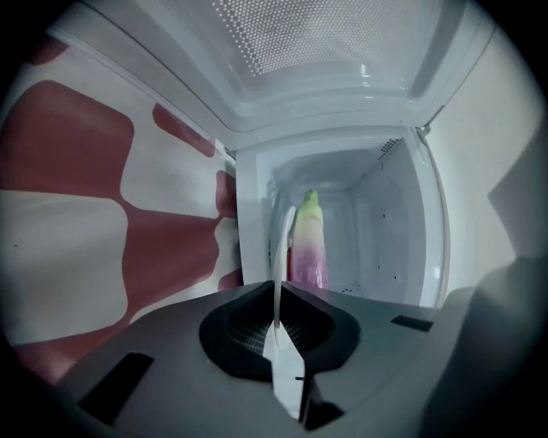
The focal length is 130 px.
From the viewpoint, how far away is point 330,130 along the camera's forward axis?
119 mm

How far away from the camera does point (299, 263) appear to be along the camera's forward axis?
0.127 m

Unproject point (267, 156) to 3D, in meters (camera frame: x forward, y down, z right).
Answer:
(0.157, -0.080, -0.009)

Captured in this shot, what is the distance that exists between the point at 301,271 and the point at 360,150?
0.169 metres

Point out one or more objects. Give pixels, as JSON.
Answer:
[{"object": "white plate", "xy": [279, 248]}]

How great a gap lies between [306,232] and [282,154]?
10.3cm

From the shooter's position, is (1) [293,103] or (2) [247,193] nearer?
(1) [293,103]

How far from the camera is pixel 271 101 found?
0.089 metres

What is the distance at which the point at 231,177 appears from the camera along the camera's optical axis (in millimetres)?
168

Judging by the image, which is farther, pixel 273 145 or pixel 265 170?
pixel 265 170

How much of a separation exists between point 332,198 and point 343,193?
32 millimetres

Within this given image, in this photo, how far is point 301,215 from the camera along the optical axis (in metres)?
0.135

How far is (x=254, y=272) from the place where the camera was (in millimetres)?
148

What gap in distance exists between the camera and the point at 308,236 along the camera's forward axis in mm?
130

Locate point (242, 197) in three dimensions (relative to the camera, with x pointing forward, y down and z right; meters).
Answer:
(0.154, -0.025, -0.038)

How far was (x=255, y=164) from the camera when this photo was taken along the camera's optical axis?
0.152 m

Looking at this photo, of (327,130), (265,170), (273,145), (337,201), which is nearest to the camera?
(327,130)

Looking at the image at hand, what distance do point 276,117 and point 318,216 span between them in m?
0.110
